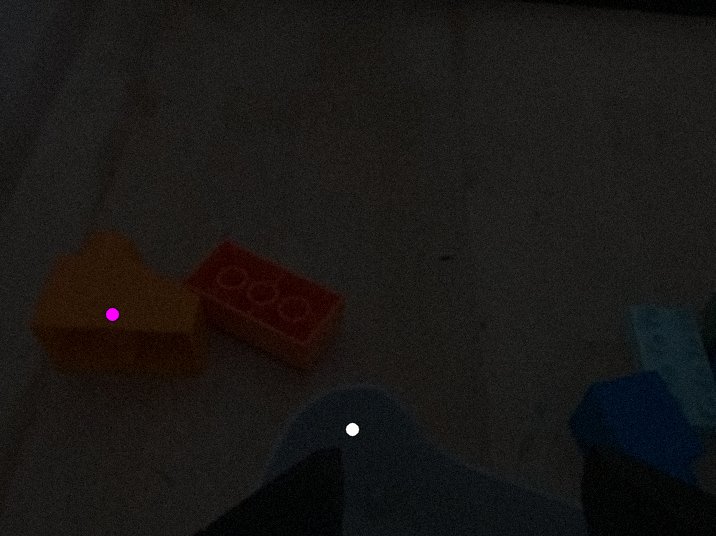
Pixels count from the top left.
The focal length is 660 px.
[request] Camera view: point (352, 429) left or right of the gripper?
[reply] Left, no doubt.
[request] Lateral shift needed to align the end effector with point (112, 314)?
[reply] Approximately 123 millimeters left.
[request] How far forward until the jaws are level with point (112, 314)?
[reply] About 150 millimeters, forward only.
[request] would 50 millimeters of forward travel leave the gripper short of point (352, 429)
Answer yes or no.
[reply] Yes
